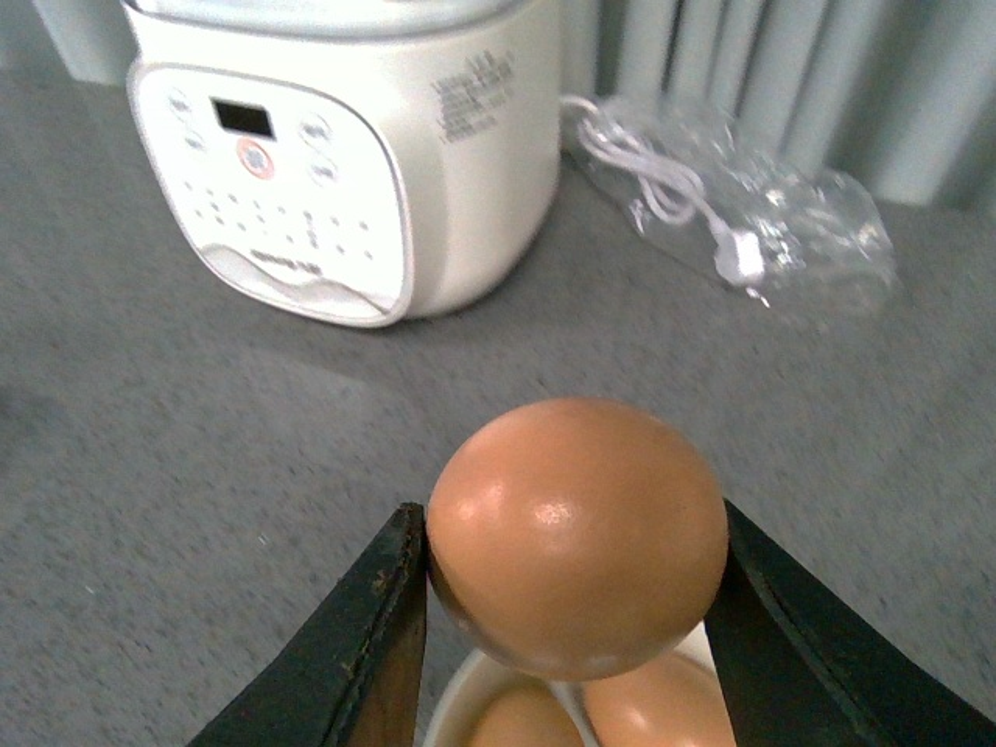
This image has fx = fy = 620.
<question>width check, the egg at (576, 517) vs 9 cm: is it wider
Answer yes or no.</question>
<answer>No.</answer>
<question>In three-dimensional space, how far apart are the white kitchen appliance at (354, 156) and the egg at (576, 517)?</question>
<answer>Around 23.5 cm.</answer>
